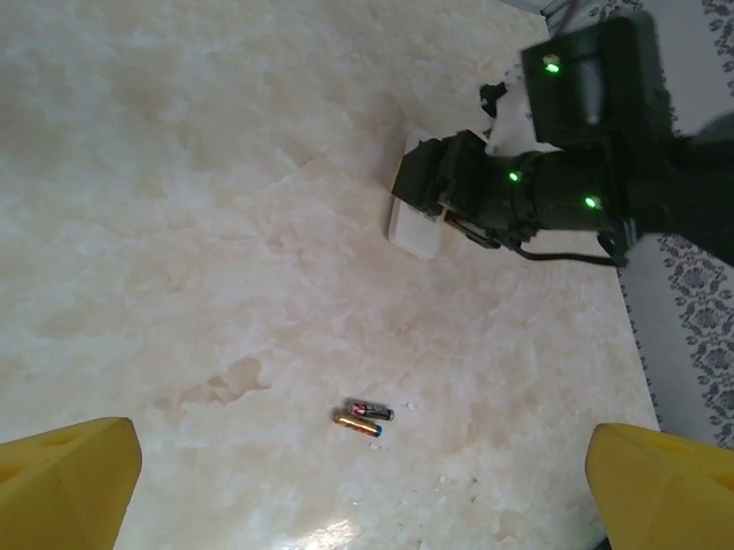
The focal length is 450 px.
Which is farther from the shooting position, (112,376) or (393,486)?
(393,486)

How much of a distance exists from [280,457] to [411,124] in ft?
1.15

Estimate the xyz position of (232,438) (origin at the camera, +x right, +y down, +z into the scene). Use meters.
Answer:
(-0.088, 0.110, 0.309)

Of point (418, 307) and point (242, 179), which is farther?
point (418, 307)

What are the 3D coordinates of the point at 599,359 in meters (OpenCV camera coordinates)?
(0.315, 0.106, 0.589)

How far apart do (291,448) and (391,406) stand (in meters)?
0.10

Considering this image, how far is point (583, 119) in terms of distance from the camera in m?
0.26

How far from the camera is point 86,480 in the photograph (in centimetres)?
7.8

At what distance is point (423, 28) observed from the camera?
526mm

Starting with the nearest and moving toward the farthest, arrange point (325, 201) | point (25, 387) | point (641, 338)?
point (25, 387), point (325, 201), point (641, 338)

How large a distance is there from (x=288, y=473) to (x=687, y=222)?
297 millimetres

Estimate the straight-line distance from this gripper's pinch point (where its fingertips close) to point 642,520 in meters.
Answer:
0.05

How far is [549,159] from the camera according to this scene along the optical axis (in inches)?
11.78

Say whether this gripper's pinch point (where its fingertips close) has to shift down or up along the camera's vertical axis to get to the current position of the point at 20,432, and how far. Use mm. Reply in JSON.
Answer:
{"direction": "down", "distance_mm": 51}

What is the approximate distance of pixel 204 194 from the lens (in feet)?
1.10

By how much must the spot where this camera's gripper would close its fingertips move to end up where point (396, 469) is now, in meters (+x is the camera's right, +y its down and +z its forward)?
(0.030, 0.126, 0.285)

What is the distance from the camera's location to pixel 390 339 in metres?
0.40

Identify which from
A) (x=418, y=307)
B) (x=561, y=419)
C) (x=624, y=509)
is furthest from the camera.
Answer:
(x=561, y=419)

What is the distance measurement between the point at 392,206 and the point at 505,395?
0.755ft

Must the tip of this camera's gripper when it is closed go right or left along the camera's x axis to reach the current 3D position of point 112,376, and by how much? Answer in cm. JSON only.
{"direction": "left", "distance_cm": 15.4}

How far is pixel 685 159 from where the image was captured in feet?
0.76

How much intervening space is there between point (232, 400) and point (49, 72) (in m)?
0.25

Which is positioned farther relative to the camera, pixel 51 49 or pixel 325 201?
pixel 325 201

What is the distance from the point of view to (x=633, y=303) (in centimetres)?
71.7

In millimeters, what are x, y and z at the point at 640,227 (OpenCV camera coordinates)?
(161, -29, 256)

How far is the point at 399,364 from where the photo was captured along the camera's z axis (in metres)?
0.40

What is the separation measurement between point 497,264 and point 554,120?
0.26 meters
